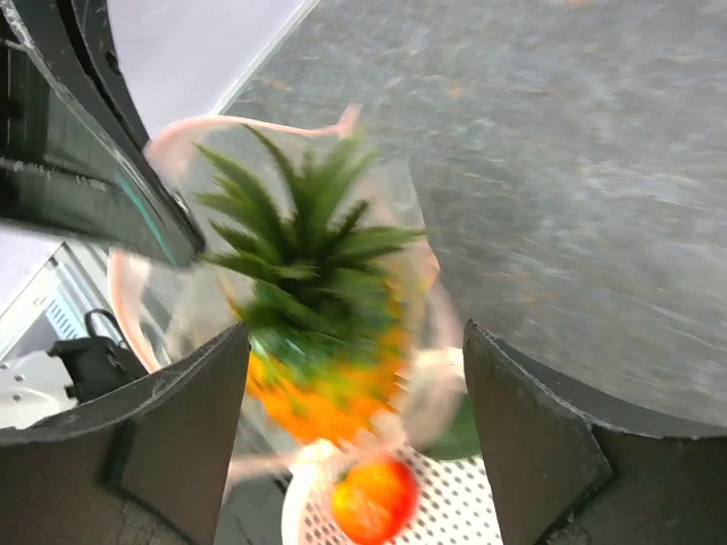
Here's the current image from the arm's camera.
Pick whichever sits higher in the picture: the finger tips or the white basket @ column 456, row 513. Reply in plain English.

The finger tips are higher in the picture.

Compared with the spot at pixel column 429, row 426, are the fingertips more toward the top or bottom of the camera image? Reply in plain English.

The fingertips are closer to the top edge than the spot at pixel column 429, row 426.

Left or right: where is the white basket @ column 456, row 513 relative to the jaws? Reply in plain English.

Easy: right.

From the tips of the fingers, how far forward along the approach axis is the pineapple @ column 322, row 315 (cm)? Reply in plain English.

3.1 cm or so.

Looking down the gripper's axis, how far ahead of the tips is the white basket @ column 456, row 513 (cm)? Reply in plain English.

1.3 cm from the fingertips.

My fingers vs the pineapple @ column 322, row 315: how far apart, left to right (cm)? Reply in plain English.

That's 1.5 cm to the left.

